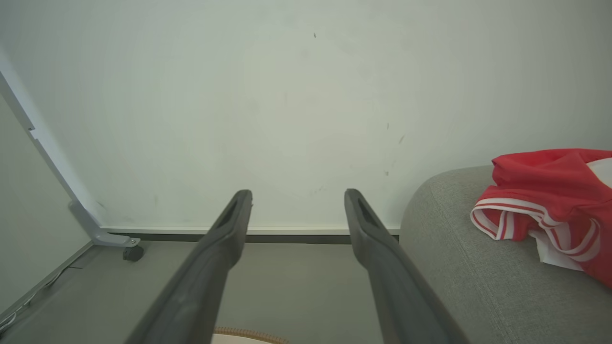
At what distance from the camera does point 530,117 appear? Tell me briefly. That's 478 millimetres.
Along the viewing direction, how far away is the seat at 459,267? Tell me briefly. About 294 millimetres.
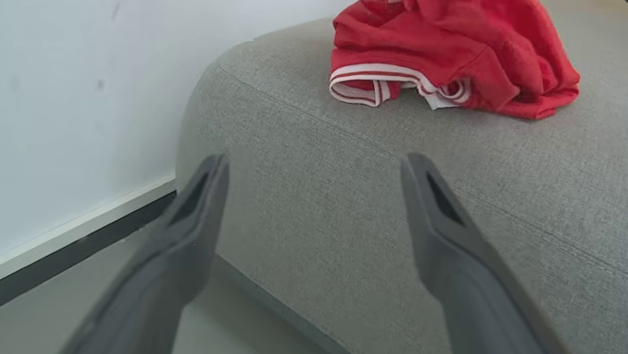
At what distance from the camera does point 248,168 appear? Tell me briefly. That's 444 millimetres.
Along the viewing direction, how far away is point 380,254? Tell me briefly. About 388 millimetres.
